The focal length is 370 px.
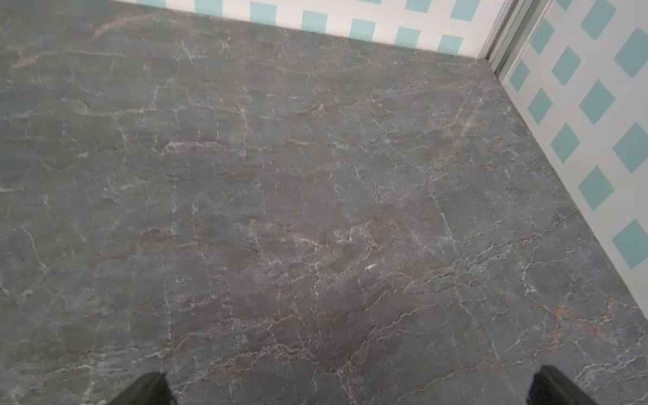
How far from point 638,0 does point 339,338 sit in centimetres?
37.6

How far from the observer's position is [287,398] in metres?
0.18

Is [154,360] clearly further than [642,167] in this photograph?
No

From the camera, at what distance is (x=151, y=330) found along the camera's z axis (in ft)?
0.63

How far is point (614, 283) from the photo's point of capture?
10.42 inches

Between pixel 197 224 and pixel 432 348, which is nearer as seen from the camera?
pixel 432 348

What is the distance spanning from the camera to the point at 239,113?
1.010ft

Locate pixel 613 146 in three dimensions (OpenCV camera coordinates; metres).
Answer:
(0.272, -0.049, 0.327)

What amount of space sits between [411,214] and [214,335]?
15.4 centimetres

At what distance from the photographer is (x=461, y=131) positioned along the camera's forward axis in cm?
35.0

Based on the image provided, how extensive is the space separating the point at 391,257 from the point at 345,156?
0.299 feet

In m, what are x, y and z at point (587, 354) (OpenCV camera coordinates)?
(0.166, 0.089, 0.223)

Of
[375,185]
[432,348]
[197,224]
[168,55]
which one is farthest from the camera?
[168,55]

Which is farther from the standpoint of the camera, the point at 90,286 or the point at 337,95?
the point at 337,95

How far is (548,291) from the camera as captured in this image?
24.8 centimetres

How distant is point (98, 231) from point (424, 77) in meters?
0.34

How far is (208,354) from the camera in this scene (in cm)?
19.0

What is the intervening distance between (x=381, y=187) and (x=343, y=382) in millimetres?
138

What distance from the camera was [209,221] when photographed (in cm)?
23.8

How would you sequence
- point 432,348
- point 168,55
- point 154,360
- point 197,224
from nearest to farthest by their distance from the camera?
point 154,360 < point 432,348 < point 197,224 < point 168,55

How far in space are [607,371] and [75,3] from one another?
0.52m

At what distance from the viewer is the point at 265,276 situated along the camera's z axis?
0.726ft

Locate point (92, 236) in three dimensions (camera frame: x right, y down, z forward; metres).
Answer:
(-0.131, 0.018, 0.219)
